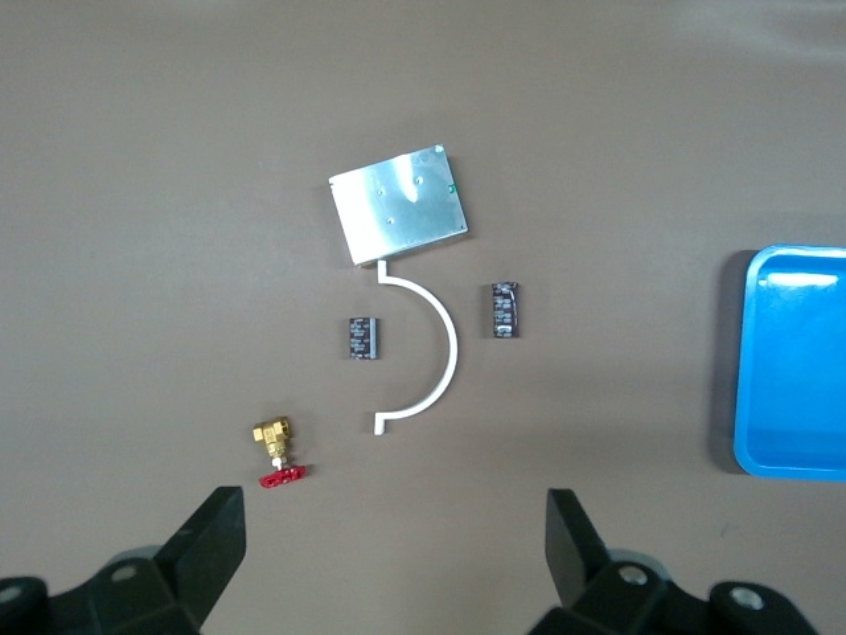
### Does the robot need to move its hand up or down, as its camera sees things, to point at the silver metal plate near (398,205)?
up

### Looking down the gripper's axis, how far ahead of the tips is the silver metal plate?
16.1 in

